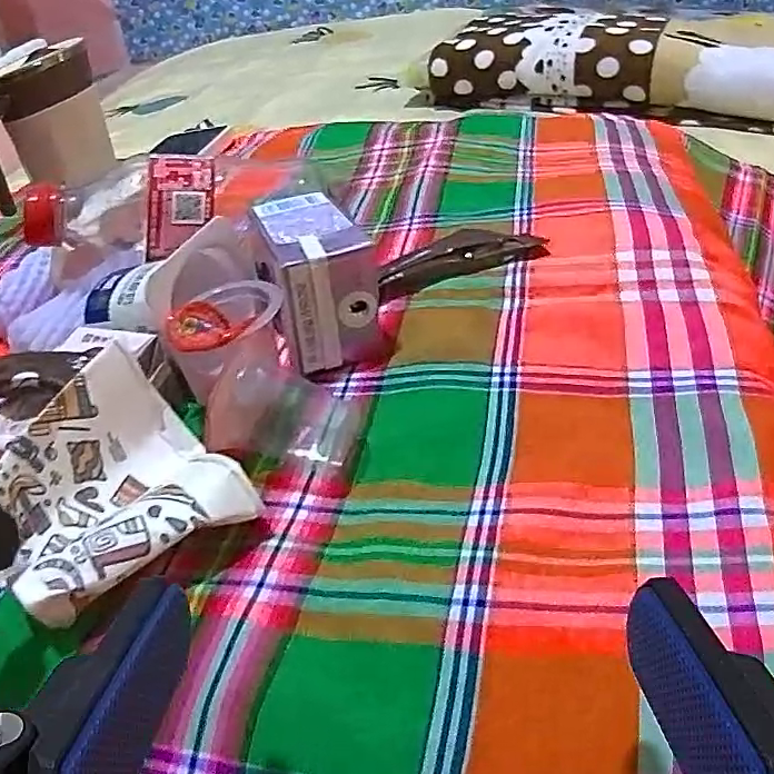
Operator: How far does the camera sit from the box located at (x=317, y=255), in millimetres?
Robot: 242 millimetres.
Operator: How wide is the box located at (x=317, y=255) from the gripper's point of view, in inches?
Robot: 1.4 inches, roughly.
